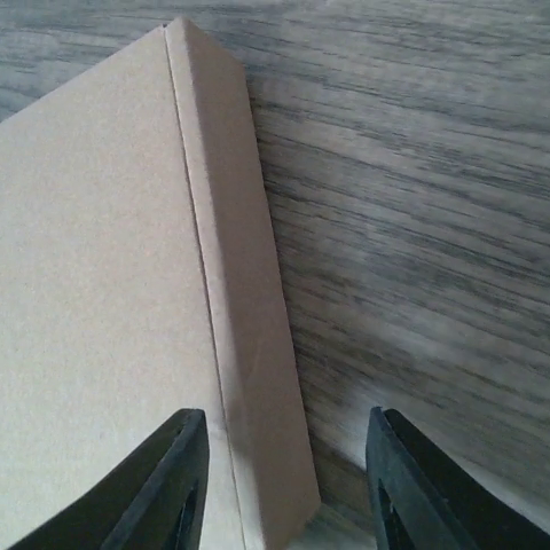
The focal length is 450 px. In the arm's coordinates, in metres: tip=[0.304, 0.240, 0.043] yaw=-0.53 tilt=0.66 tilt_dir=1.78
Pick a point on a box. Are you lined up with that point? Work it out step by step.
Box: pixel (100, 289)
Where the gripper would land if lowered straight down: (340, 402)
Error right in the image: about -0.056 m
Error up in the image: about 0.030 m
Image right, in the arm's axes = (cos(yaw), sin(yaw)) = (cos(-0.53), sin(-0.53)) = (0.863, -0.506)
Image up, in the arm's axes = (-sin(yaw), cos(yaw)) = (0.506, 0.863)
Move = error right * image right + error up * image up = -0.056 * (0.863, -0.506) + 0.030 * (0.506, 0.863) = (-0.033, 0.054) m
Goal = tip + move = (0.304, 0.240) + (-0.033, 0.054) = (0.271, 0.294) m
Length of the move = sqrt((-0.033)^2 + 0.054^2) = 0.063 m
Lined up (within 0.02 m)? 0.063 >= 0.02, so no
